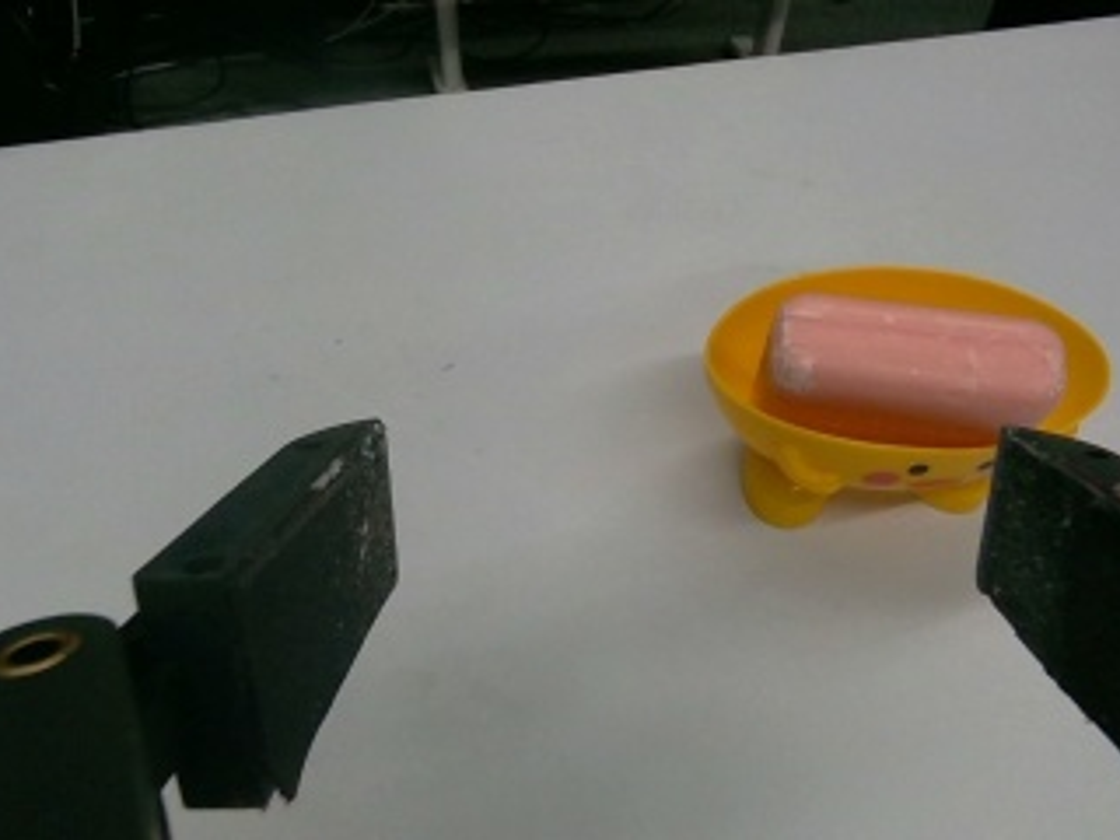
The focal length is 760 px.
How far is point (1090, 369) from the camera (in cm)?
22.8
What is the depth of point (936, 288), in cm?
25.3
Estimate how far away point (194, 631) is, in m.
0.063
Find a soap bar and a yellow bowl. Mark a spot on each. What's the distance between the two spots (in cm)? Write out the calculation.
Soap bar: pixel (887, 372), depth: about 19.7 cm
Yellow bowl: pixel (799, 463), depth: about 21.7 cm
Offset in the image plane: about 3.1 cm
Depth offset = 21.7 - 19.7 = 2.0 cm
Distance = sqrt(offset in the image plane^2 + depth offset^2) = sqrt(3.1^2 + 2.0^2) = 3.7 cm
